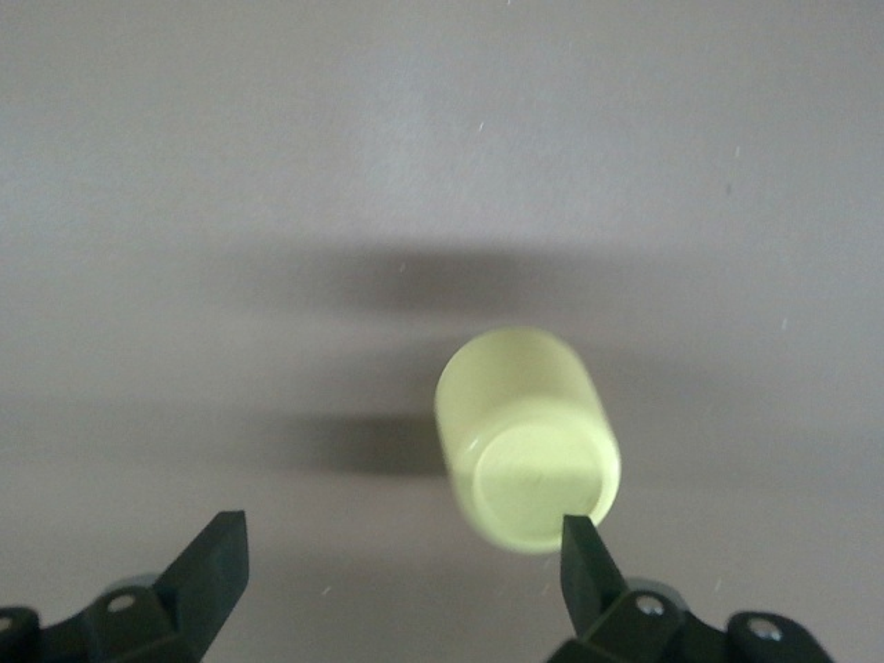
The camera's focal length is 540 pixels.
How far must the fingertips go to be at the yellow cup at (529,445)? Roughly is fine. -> Around 5 centimetres.
